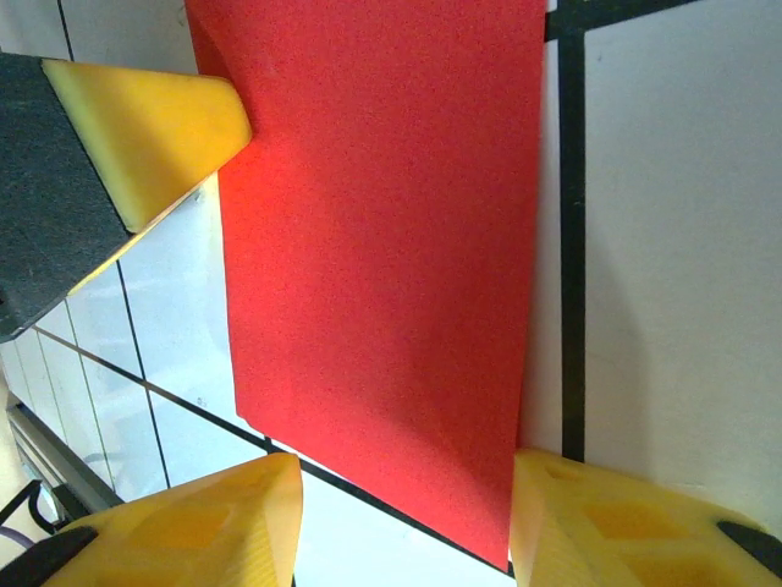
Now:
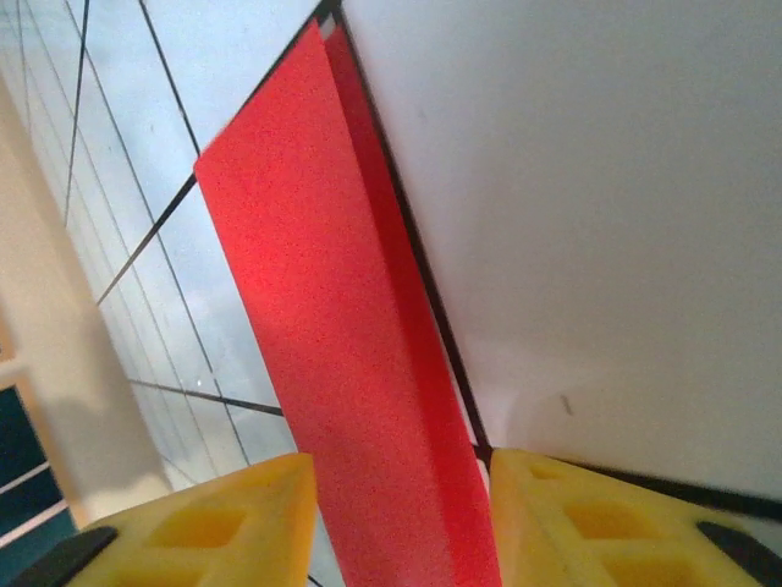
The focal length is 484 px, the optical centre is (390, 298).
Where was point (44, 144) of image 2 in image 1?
out of view
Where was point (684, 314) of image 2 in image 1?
out of view
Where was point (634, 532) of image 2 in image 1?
on the gripper
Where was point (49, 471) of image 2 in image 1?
out of view
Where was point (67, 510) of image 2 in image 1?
out of view
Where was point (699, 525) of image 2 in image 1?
on the gripper
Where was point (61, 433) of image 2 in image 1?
out of view
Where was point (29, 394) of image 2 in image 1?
out of view
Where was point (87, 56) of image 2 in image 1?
out of view
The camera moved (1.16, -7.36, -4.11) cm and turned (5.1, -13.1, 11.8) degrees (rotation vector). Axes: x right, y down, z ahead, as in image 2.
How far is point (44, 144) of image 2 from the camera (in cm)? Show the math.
In image 1: out of view, so can't triangulate
Depth ≈ 48.2 cm
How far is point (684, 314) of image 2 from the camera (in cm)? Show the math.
In image 1: out of view, so can't triangulate
Depth ≈ 6.4 cm
